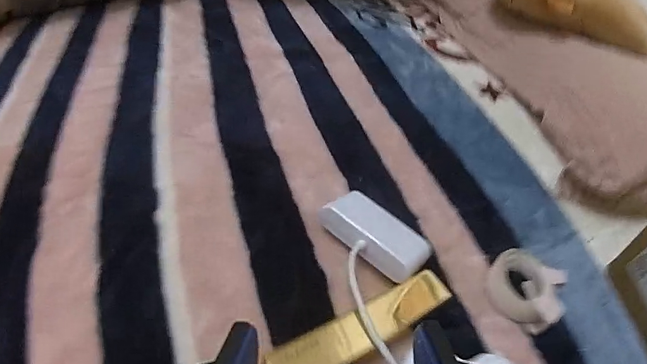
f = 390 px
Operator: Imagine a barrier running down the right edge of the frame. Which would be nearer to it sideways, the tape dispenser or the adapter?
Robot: the tape dispenser
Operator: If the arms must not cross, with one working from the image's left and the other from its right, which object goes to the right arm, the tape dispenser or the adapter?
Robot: the tape dispenser
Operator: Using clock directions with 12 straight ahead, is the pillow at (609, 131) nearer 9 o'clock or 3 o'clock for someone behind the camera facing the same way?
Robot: 3 o'clock
